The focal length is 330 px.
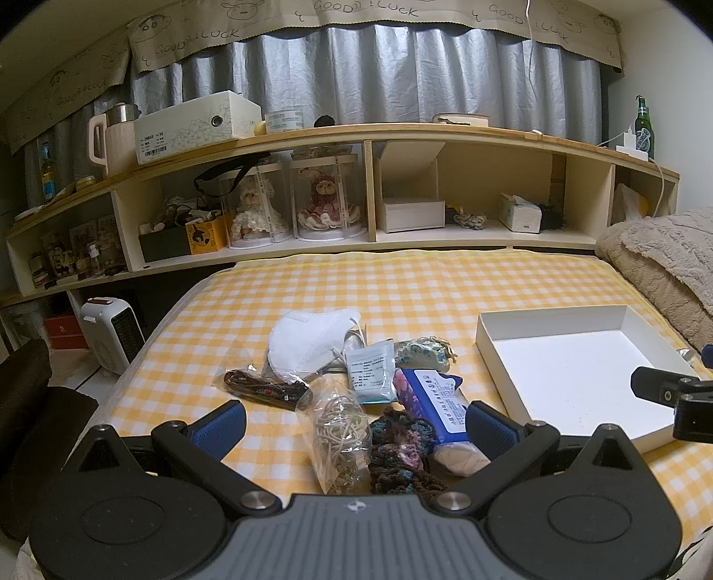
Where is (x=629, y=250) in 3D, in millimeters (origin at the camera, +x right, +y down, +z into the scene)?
(685, -187, 606)

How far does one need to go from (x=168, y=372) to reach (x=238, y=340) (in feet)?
0.411

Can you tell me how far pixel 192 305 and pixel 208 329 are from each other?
0.109 metres

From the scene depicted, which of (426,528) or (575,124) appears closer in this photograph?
(426,528)

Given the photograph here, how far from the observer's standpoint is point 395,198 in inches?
34.55

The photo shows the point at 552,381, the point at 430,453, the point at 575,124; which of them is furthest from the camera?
the point at 575,124

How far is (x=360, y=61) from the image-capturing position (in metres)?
0.801

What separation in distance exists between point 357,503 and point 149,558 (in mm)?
42

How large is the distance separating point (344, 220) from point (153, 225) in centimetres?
58.9

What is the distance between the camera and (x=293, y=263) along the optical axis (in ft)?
2.494

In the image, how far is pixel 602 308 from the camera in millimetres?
471

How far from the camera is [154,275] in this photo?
2.740 ft

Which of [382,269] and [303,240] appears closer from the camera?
[382,269]

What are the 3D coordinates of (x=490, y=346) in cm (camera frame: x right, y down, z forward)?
(18.4, 2.9, 42.9)

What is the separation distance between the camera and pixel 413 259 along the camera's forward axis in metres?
0.728

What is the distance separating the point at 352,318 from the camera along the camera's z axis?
0.490 m

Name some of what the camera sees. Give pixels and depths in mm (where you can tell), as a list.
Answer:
- small pale packet (370,370): 418 mm
- crochet scrunchie (399,446): 271 mm
- white face mask (307,339): 462 mm
- clear bag (263,386)
- floral pouch (421,352): 404 mm
- blue tissue pack (432,401): 313 mm

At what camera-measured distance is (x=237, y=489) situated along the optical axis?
63 millimetres
